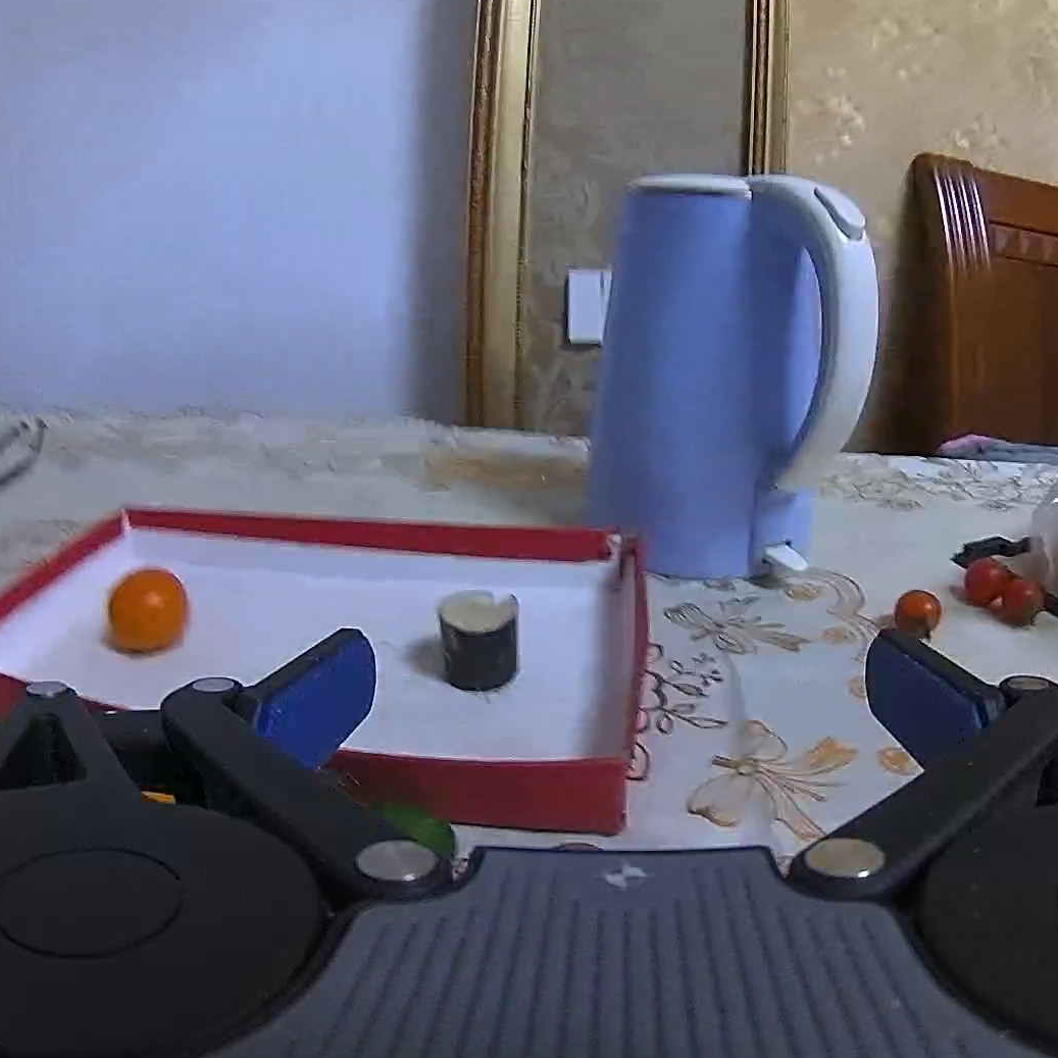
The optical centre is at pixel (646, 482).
### How many millimetres is the dark stub from the camera along each axis? The axes are x right, y down, z forward; give signed x, y, z.
[-59, 76, 305]

